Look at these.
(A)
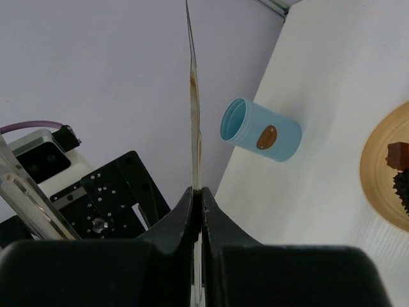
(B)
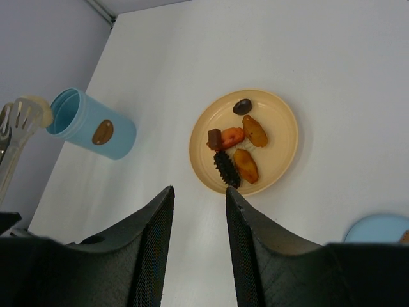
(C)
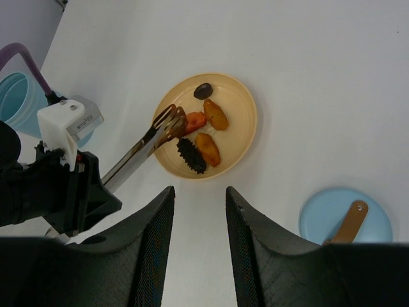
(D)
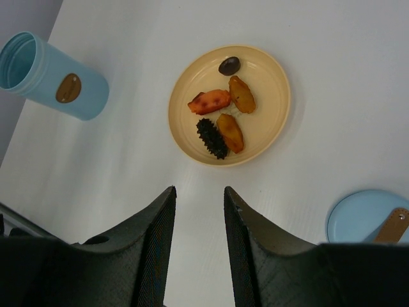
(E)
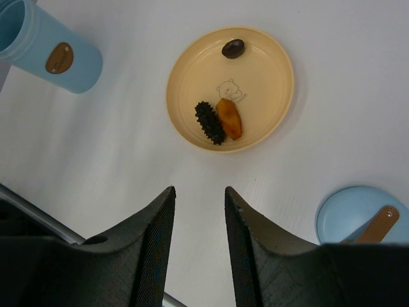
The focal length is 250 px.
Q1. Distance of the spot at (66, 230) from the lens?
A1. 47.1 cm

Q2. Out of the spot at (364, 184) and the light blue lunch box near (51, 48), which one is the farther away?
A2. the light blue lunch box near (51, 48)

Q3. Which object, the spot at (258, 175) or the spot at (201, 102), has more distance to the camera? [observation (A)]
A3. the spot at (201, 102)

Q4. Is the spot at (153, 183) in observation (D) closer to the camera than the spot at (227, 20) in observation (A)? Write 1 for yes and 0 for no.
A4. 1

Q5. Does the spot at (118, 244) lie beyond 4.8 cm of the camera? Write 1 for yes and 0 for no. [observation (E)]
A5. 1

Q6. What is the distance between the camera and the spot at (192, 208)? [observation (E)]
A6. 39.4 cm

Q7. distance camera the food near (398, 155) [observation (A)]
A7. 33.6 cm

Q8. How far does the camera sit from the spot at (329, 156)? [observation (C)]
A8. 36.8 cm

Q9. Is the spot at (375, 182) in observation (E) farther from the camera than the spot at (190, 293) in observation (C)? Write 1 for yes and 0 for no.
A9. 0

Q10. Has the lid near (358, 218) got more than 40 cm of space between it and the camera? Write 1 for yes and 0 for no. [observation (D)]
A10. 0

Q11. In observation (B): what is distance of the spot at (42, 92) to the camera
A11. 71.6 cm

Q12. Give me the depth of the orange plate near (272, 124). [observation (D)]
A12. 37.1 cm

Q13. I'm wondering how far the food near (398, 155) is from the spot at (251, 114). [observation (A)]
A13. 25.4 cm

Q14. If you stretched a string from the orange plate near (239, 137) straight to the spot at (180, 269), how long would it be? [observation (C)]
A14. 23.6 cm

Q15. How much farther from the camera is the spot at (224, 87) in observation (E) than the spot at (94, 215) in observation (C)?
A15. 7.5 cm

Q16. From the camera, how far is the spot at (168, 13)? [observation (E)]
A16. 45.9 cm

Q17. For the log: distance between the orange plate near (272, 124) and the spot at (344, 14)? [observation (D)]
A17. 19.6 cm

